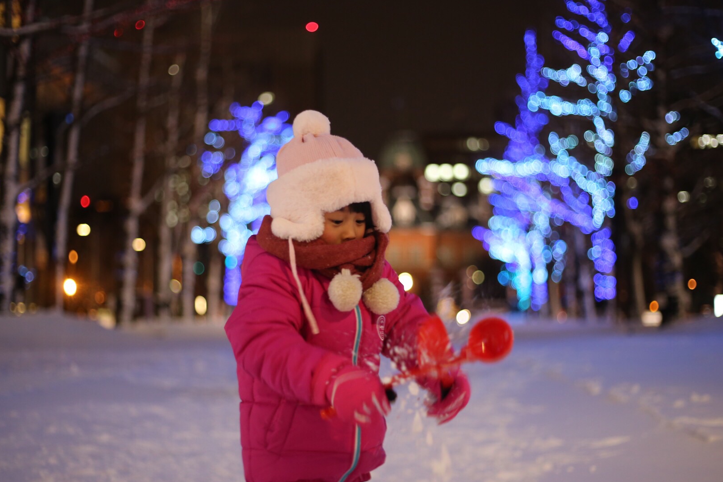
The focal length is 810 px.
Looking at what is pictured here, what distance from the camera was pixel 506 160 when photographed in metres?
36.3

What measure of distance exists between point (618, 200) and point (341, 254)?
2315cm

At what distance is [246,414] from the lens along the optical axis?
2.49 m

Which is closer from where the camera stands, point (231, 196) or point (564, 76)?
point (564, 76)

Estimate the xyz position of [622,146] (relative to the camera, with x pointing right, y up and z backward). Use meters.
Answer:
(7.40, 2.67, -23.10)

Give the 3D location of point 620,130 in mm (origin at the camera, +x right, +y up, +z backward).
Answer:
(7335, 3137, -23104)

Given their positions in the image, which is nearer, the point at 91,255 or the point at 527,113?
the point at 527,113

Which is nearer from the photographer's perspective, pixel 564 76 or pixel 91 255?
pixel 564 76

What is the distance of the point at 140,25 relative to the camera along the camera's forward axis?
13.2 metres

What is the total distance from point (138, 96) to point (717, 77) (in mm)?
15941

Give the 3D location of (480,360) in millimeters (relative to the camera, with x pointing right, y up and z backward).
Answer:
(316, -317, -2135)

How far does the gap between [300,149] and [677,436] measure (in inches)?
170

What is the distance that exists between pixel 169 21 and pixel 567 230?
74.8 ft

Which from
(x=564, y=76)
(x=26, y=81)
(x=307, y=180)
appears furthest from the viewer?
(x=564, y=76)

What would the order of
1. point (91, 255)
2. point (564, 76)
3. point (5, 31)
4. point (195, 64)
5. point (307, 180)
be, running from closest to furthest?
point (307, 180)
point (5, 31)
point (564, 76)
point (195, 64)
point (91, 255)

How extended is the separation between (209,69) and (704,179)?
18.1m

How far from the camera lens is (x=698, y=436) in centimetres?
569

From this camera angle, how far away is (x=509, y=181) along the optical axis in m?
34.2

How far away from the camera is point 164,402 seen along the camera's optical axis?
8.55 metres

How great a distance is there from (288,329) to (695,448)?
407 cm

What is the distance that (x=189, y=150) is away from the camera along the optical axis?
26.2 metres

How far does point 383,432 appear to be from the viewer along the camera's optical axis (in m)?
2.65

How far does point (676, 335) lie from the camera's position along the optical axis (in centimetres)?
1555
